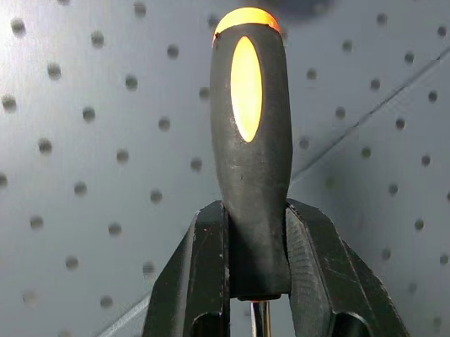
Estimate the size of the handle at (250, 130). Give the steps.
Actual size ≈ 8.3 cm
Opposite edges: (242, 9), (263, 298)
Size in pixels = sqrt((263 - 242)^2 + (298 - 9)^2) = 290 px
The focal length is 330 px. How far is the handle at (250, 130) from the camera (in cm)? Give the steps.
Depth = focal length * actual size / size in pixels = 330 * 8.3 / 290 = 9.4 cm
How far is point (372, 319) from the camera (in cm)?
5.9
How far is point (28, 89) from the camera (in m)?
0.175
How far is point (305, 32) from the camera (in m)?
0.194
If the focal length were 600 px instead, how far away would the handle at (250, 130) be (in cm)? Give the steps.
Depth = focal length * actual size / size in pixels = 600 * 8.3 / 290 = 17.2 cm
